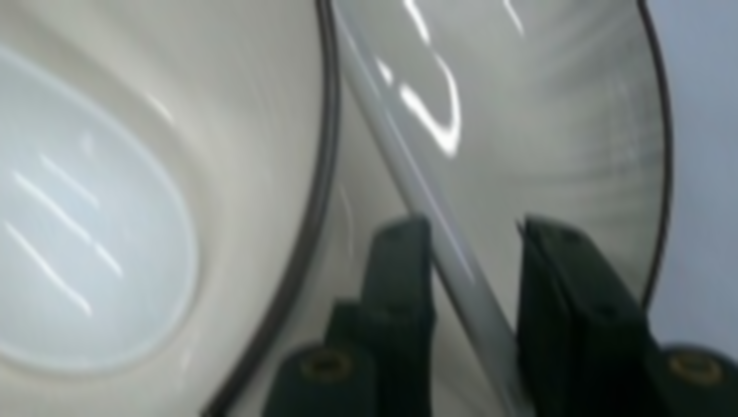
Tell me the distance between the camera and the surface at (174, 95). About 12.7 cm.
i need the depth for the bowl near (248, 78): 12.1 cm, roughly.
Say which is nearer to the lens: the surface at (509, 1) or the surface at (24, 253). The surface at (24, 253), it seems.
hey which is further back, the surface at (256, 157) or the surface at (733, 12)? The surface at (733, 12) is farther.
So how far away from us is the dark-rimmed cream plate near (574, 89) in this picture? 13.2 cm, roughly.
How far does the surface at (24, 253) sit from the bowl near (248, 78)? Close to 5.0 cm.
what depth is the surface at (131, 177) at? I'd say 11.4 cm.
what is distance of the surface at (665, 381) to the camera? About 6.4 cm.
